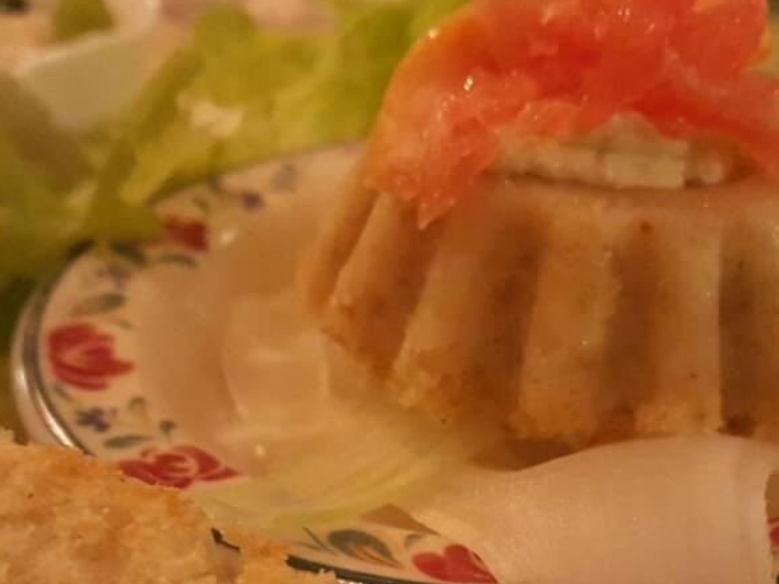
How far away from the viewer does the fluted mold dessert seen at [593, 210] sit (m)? About 0.286 m.
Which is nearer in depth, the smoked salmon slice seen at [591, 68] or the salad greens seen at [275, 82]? I'd say the smoked salmon slice.
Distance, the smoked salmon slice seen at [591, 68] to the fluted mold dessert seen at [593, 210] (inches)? That's roughly 0.9 in.
